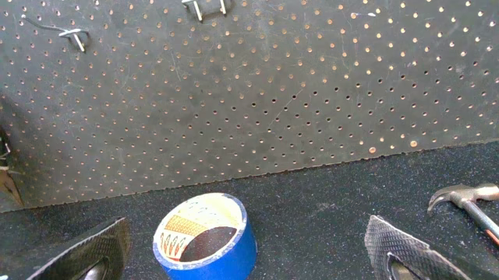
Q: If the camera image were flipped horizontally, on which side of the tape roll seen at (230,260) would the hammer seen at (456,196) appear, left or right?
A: left
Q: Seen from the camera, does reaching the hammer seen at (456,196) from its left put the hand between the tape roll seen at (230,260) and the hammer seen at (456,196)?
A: yes
